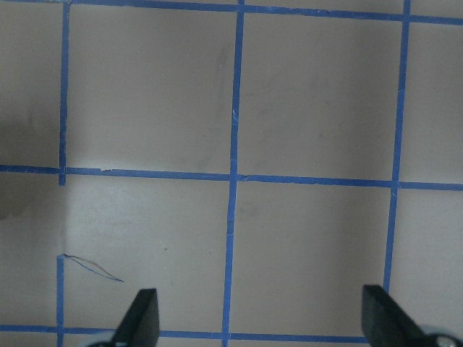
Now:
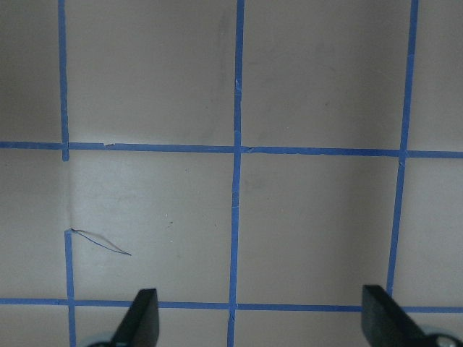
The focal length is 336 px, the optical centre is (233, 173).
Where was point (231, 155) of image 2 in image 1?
[227, 182]
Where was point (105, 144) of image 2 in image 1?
[102, 170]
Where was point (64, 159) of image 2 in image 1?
[60, 184]
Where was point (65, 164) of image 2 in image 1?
[61, 189]
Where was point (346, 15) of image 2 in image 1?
[339, 51]
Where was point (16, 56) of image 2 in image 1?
[18, 81]
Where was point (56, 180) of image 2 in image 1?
[51, 204]
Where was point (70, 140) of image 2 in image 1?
[67, 165]
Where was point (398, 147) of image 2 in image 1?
[390, 178]
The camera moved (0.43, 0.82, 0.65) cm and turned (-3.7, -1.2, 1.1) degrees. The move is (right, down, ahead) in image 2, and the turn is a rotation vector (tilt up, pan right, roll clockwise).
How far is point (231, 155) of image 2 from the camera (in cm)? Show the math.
Same point in image 1: (227, 182)
Lens distortion: small
With the camera's turn undone = (227, 182) rotated by (3.7, 1.2, -1.1) degrees = (234, 160)
Disparity in y = 160 - 155 = 5 px, too small to triangulate
Depth ≈ 48.3 cm
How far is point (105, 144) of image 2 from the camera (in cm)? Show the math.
Same point in image 1: (102, 170)
Lens distortion: small
With the camera's turn undone = (102, 170) rotated by (3.7, 1.2, -1.1) degrees = (109, 151)
Disparity in y = 151 - 144 = 7 px, too small to triangulate
Depth ≈ 48.0 cm
